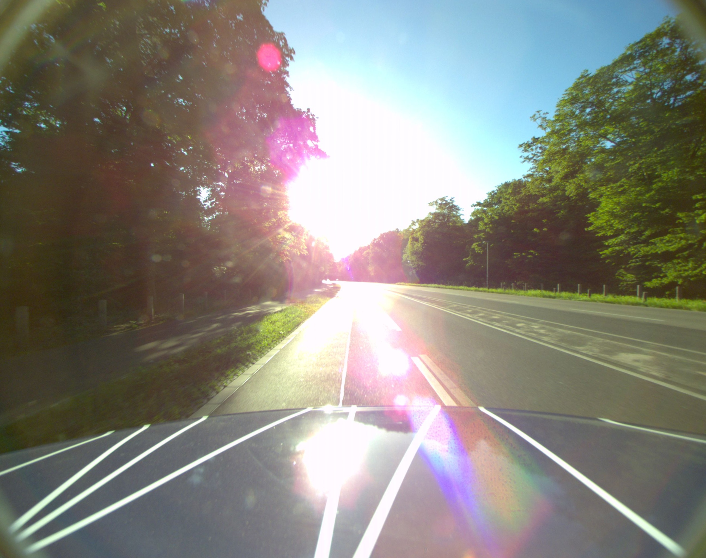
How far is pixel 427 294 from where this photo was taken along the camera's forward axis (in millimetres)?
21870

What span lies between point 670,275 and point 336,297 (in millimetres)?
20817

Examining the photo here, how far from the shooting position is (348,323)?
9.34 meters

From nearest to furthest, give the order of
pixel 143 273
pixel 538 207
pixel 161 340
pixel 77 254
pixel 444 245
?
pixel 161 340 → pixel 77 254 → pixel 143 273 → pixel 538 207 → pixel 444 245

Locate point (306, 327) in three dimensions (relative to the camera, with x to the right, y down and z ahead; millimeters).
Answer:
(-1716, 1633, 8915)

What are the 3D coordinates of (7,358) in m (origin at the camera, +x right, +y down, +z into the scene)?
(-7.22, 1.59, 5.16)

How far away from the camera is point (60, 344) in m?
6.16

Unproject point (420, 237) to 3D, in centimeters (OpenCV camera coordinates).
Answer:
(1302, -853, 4842)

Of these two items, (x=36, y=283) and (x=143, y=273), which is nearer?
(x=36, y=283)

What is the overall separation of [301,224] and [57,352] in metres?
18.6

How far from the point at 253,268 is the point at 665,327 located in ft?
85.7

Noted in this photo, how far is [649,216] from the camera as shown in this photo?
16.5 m

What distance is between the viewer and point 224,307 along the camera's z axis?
1343 cm

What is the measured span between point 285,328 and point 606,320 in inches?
423

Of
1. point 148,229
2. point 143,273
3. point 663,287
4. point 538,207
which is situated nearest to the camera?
point 148,229

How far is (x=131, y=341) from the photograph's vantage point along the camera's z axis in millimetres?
6783

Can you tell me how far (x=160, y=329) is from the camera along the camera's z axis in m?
8.35

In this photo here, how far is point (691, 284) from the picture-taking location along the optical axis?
14.0 meters

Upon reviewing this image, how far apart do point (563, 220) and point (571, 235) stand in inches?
112

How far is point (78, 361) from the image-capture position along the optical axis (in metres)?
5.17

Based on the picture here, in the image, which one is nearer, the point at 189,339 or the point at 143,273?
the point at 189,339

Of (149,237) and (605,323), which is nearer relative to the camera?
(605,323)

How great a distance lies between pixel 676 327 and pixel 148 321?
16.2m
